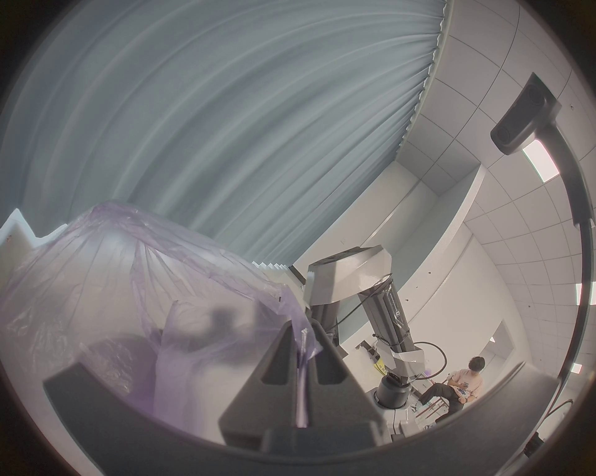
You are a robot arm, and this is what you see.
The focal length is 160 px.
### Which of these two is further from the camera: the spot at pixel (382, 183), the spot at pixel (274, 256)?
Comparing the spot at pixel (382, 183) with the spot at pixel (274, 256), the object at greater depth is the spot at pixel (382, 183).

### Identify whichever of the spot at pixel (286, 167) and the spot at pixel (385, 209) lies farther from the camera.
Measured from the camera, the farther of the spot at pixel (286, 167) and the spot at pixel (385, 209) is the spot at pixel (385, 209).

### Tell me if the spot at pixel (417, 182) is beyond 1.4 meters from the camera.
Yes.

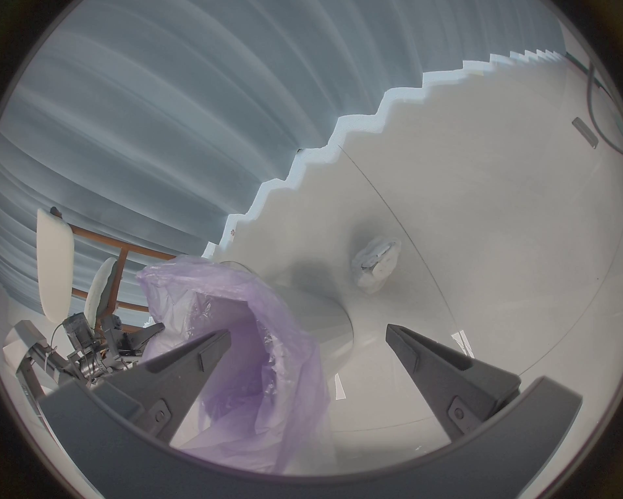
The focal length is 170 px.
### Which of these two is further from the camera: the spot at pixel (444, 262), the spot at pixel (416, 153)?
Comparing the spot at pixel (444, 262) with the spot at pixel (416, 153), the object at greater depth is the spot at pixel (416, 153).

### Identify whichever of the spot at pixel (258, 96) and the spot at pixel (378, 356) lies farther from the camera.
Measured from the camera, the farther of the spot at pixel (258, 96) and the spot at pixel (378, 356) is the spot at pixel (258, 96).

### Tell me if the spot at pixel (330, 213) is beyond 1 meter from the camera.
No.

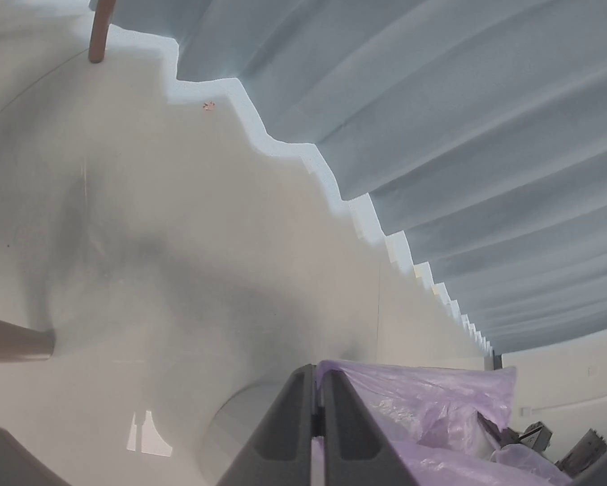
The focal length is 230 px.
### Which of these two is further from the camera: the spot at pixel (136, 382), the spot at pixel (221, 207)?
Comparing the spot at pixel (136, 382) with the spot at pixel (221, 207), the object at greater depth is the spot at pixel (221, 207).

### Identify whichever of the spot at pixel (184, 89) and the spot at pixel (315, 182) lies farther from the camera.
Measured from the camera, the farther of the spot at pixel (184, 89) and the spot at pixel (315, 182) is the spot at pixel (315, 182).

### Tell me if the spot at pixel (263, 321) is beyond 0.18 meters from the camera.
Yes.

